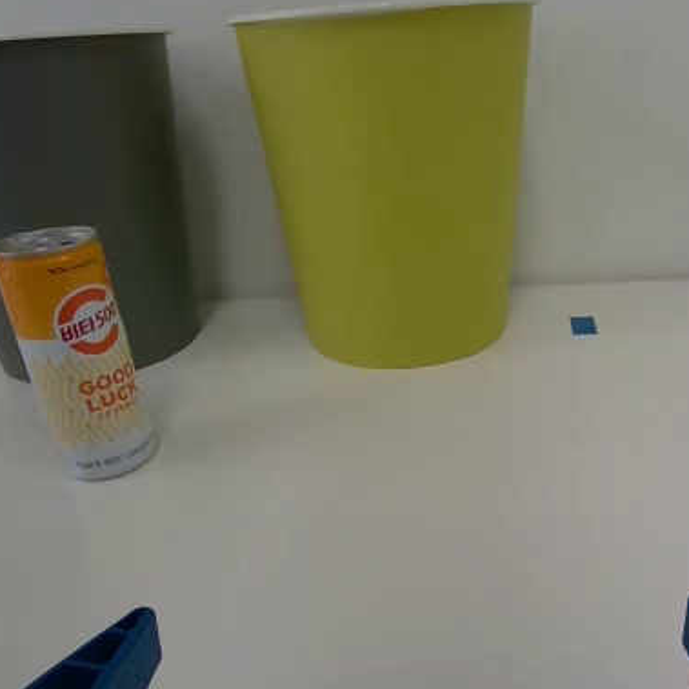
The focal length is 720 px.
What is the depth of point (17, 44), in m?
0.419
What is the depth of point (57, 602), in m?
0.320
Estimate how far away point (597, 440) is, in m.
0.417
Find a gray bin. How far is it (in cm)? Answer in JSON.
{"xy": [99, 131], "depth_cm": 46.6}
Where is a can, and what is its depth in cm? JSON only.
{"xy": [60, 300], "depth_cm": 35.4}
